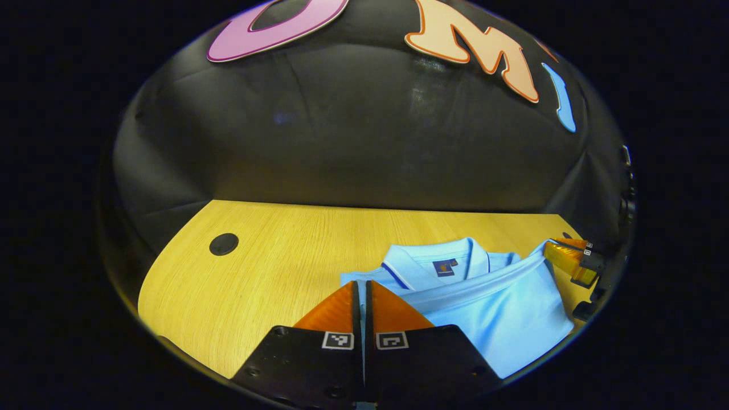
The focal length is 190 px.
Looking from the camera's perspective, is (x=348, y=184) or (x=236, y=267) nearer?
(x=236, y=267)

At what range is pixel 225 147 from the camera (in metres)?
0.228

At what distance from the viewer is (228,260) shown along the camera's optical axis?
192 millimetres

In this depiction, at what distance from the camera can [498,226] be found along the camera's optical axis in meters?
0.313

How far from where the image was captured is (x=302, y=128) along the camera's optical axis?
232mm

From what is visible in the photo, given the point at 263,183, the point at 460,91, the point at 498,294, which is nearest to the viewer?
the point at 498,294

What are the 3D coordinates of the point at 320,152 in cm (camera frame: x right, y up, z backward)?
(-6.6, 9.8, -26.0)

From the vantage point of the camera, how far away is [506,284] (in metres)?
0.168

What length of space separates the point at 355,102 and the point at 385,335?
0.280m

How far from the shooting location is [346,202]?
324 mm

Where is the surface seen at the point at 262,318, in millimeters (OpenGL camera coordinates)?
(-104, -127, -132)

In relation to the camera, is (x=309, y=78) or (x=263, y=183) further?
(x=263, y=183)

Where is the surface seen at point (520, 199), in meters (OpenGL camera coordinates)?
(0.408, 0.029, -0.343)

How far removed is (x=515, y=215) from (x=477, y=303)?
359 mm

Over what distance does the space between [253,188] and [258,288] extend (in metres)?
0.210

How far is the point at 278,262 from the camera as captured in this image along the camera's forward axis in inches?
8.14

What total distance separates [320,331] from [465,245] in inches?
10.02

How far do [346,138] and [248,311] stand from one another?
28.3 cm

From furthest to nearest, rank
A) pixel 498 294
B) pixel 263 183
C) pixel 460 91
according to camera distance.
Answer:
1. pixel 263 183
2. pixel 460 91
3. pixel 498 294

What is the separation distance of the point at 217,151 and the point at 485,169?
498 millimetres

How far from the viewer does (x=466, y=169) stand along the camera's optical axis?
0.289 m

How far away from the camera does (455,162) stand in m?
0.280

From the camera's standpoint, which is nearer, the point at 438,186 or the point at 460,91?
the point at 460,91
